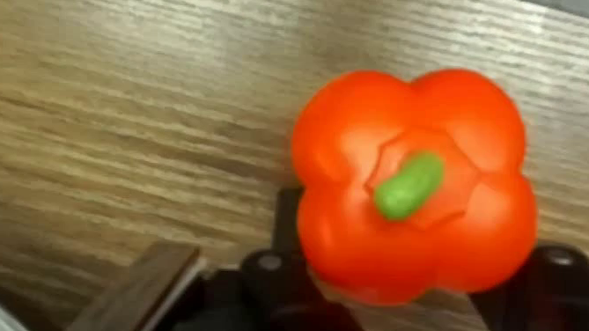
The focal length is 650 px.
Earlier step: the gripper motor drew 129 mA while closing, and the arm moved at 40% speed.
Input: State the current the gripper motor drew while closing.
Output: The gripper motor drew 129 mA while closing.
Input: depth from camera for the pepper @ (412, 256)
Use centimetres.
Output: Estimated at 11.7 centimeters.
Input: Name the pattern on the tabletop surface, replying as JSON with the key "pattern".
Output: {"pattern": "wood grain"}
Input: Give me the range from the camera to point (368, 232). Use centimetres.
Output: About 11.6 centimeters.
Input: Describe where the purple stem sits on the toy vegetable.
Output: The stem is green, not purple, and it sits at the middle of the vegetable's top.
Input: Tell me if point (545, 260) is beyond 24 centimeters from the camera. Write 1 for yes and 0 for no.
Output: 0
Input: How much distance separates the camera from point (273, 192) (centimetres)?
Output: Approximately 17.4 centimeters.
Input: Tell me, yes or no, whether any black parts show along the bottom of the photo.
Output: Yes, black parts are visible.
